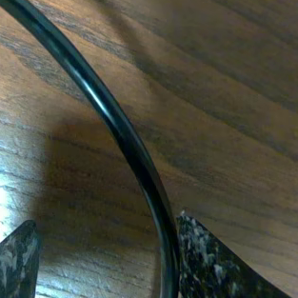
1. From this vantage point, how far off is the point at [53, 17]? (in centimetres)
9.0 cm
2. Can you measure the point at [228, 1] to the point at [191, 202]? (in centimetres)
6.5 cm
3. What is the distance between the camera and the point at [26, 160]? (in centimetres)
9.3 cm
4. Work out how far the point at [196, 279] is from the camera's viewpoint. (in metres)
0.078 m
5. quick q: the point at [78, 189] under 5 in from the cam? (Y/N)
Y
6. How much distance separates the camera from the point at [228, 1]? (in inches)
4.0 in
